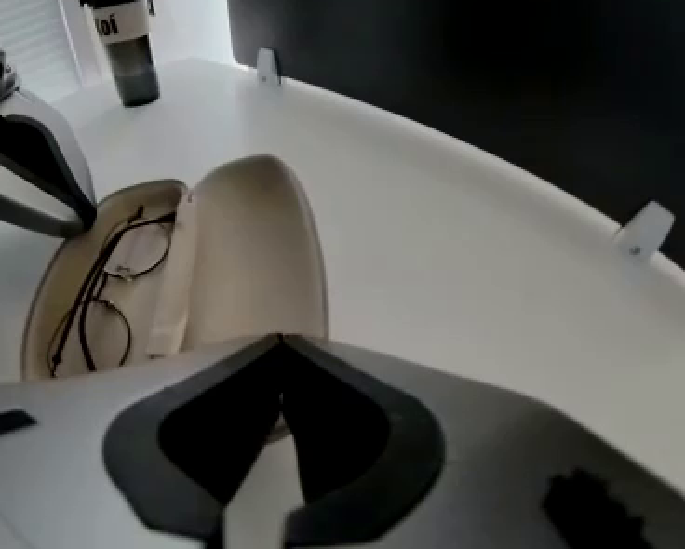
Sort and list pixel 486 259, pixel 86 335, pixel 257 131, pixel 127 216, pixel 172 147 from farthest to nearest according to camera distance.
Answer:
pixel 257 131
pixel 172 147
pixel 486 259
pixel 127 216
pixel 86 335

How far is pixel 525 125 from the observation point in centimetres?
23.1

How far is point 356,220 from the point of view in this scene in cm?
21.8

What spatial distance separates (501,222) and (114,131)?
18.01 inches

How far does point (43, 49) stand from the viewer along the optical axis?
234mm

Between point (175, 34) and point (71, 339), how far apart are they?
70.3 cm

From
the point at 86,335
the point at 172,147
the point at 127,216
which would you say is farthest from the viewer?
the point at 172,147

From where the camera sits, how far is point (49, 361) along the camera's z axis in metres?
0.12

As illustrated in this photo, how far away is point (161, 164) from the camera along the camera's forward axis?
0.750ft

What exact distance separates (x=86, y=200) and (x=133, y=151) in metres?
0.16

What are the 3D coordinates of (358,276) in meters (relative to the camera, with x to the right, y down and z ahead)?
(0.010, 0.001, 0.190)

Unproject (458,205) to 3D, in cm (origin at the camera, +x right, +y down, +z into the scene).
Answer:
(10.5, -5.7, 24.4)

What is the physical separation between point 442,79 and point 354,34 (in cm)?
11.7

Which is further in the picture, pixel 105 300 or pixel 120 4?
pixel 120 4

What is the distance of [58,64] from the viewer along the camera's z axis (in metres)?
0.28

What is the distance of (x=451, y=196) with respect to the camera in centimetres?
25.0

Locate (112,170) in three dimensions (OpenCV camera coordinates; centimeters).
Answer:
(-23.6, -9.6, 21.4)

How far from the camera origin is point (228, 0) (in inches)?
11.41

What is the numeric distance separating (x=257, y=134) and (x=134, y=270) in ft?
0.67

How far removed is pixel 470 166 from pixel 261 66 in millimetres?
345

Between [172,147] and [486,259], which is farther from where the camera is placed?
[172,147]

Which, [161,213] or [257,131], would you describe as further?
[257,131]

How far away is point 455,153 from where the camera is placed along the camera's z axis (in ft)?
0.96
